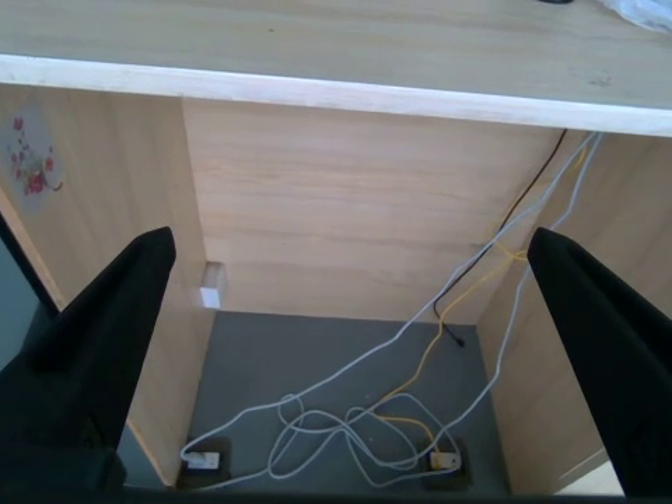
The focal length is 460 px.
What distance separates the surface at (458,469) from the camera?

115.3 centimetres

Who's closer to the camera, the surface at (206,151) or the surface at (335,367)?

the surface at (206,151)

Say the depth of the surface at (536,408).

105.7 centimetres

